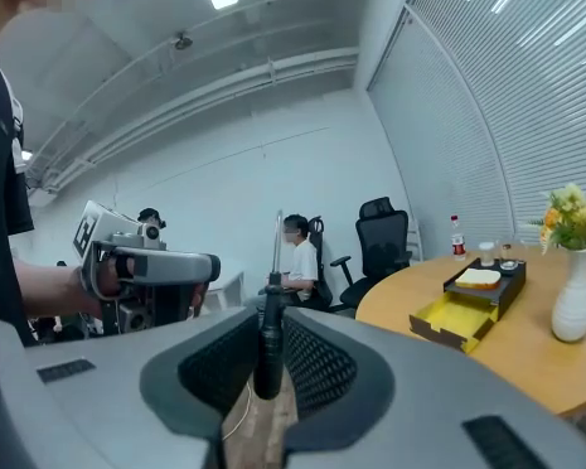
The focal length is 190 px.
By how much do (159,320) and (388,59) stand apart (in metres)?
2.181

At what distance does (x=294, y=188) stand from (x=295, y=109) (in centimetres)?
103.3

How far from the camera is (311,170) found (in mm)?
2064

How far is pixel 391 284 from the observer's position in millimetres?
872

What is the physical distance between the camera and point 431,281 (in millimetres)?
751

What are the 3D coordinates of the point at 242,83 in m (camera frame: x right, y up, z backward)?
(-0.520, 1.618, -1.627)

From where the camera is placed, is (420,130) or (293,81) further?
(293,81)

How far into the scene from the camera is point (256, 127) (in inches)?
82.58

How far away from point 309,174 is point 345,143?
22.76 inches

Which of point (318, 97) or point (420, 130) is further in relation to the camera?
point (318, 97)

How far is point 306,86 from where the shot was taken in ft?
6.682

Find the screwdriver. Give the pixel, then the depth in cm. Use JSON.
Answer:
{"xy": [272, 308], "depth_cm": 11.0}

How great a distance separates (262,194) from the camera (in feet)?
6.939

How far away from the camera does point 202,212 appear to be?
2176mm

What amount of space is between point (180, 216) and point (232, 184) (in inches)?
32.32

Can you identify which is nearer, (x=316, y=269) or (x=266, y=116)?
(x=316, y=269)

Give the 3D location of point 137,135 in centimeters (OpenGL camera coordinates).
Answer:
(-198.9, 124.4, -177.8)

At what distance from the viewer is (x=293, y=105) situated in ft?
6.753
